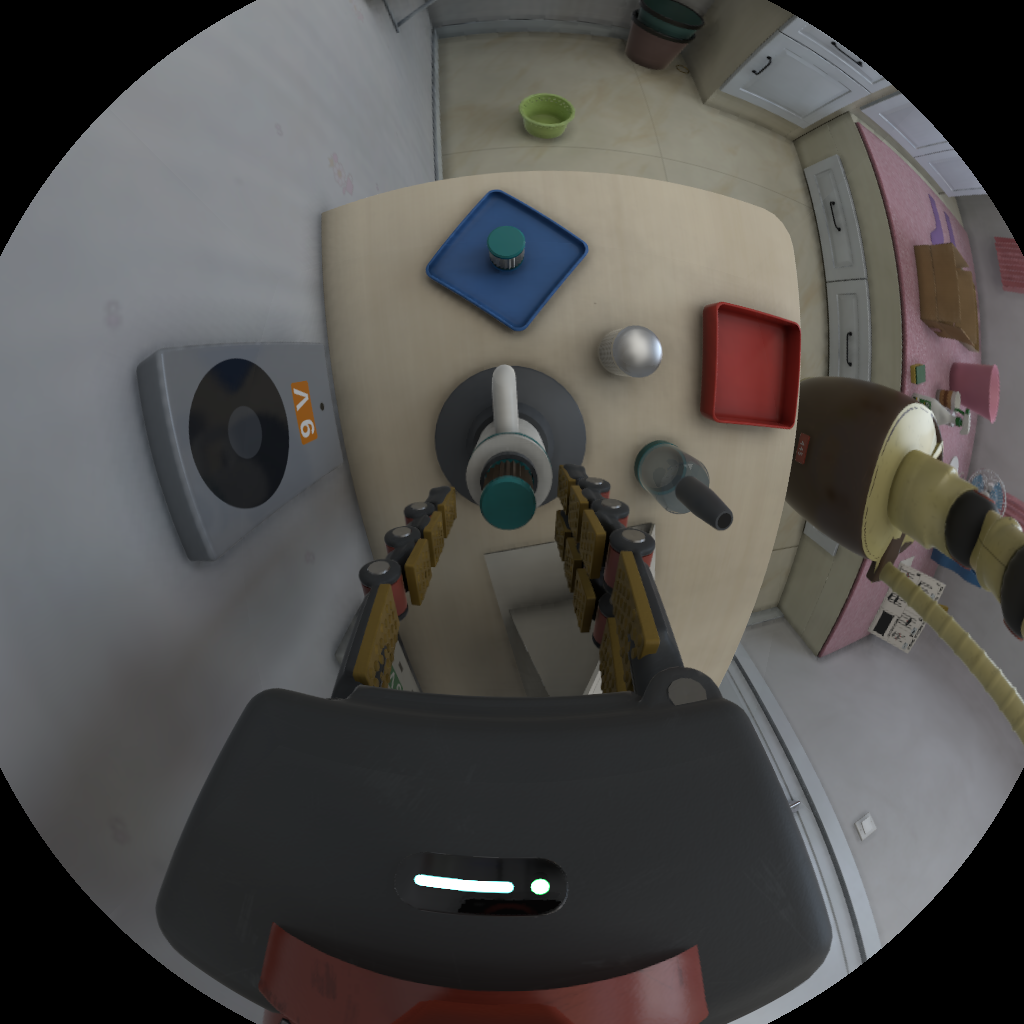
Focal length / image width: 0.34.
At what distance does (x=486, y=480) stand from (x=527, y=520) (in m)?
0.035

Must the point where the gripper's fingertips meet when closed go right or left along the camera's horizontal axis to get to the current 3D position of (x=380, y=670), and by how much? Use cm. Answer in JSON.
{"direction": "left", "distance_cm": 3.1}

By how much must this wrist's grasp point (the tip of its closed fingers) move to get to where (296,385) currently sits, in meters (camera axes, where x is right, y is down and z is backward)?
(-0.151, -0.094, -0.033)

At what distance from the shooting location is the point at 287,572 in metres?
0.222

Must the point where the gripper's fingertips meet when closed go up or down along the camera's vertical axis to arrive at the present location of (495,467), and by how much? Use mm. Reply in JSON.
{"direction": "up", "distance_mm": 29}

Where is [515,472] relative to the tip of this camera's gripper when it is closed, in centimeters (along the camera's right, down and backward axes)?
(0.5, -2.5, -2.4)

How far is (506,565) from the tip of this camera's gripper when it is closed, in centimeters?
22.1

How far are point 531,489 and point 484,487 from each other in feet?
0.087

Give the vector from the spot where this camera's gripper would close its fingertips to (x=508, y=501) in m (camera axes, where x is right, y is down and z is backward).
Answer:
(0.001, -0.008, -0.011)

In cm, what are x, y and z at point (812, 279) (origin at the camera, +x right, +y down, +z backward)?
(122.3, -94.6, -78.4)

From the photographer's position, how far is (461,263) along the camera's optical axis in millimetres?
253

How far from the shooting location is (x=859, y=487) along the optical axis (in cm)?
38.1

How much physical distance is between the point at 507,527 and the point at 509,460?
0.150 feet

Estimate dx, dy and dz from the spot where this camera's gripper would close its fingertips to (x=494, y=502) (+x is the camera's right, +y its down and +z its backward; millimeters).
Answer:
(-6, -8, -11)

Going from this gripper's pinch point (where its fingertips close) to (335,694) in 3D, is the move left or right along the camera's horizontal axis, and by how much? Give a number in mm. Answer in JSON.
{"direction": "left", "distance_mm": 39}

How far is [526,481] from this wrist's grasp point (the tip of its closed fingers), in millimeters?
32

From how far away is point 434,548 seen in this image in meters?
0.142

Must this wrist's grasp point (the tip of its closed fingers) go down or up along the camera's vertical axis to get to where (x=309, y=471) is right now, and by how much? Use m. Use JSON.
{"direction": "up", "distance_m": 0.033}

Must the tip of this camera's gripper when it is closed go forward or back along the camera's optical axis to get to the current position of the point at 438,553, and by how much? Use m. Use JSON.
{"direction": "back", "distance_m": 0.021}

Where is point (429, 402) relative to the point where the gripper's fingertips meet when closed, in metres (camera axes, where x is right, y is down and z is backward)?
(-0.076, -0.108, -0.143)
